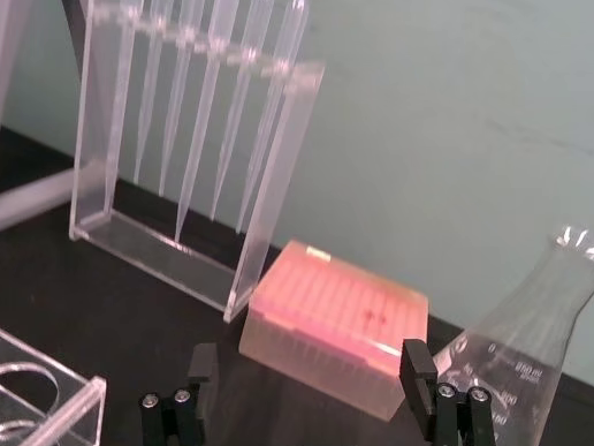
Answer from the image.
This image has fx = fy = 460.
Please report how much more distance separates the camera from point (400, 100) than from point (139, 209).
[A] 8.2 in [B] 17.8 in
[A]
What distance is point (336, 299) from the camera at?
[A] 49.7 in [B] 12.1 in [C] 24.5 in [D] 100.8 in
[B]
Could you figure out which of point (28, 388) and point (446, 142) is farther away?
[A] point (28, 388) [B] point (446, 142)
[B]
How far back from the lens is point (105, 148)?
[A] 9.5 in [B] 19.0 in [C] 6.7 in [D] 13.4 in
[D]
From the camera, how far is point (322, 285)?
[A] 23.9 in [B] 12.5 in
[B]
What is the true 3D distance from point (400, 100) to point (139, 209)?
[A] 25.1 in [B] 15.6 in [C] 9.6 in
[B]
